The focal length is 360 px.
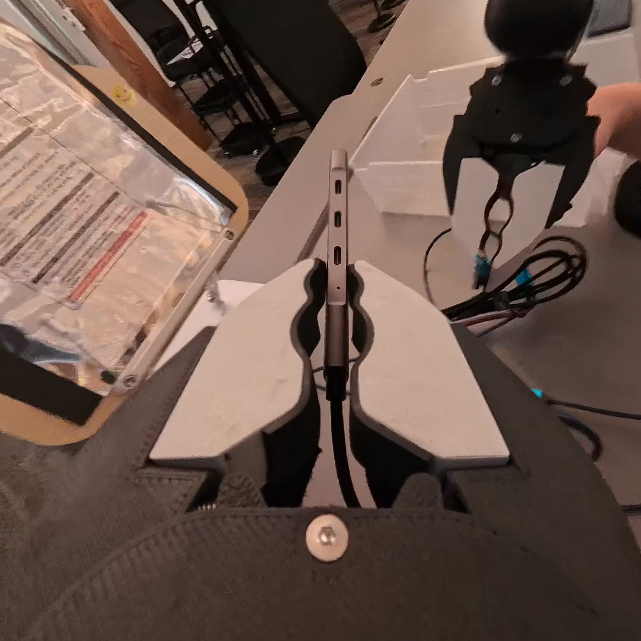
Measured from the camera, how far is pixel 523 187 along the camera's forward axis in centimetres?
22.4

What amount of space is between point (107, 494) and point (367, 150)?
51.3 centimetres

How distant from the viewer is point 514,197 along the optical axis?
0.227 metres

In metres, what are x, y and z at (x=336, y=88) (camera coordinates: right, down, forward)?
(0.050, -0.696, 1.008)

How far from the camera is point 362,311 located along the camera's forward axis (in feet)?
0.325

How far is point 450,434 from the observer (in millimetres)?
68

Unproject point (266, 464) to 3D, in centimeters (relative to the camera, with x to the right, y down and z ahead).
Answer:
(-1.0, 2.7, 7.2)

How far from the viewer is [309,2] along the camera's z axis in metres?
0.972

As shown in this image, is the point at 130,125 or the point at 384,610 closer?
the point at 384,610

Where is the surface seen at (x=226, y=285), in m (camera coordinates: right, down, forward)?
(-0.157, -0.063, 0.614)

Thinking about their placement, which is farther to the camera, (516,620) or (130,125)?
(130,125)

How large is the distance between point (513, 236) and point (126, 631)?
256 mm

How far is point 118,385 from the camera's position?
36.4 centimetres

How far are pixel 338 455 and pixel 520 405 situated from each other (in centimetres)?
6.7

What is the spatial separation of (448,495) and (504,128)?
0.245 m

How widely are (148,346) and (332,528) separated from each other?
0.367 metres

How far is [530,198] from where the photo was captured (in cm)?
22.3

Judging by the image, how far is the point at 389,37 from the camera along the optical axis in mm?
945

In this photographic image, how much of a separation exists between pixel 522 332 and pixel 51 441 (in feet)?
1.494

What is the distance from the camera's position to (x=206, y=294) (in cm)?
61.8
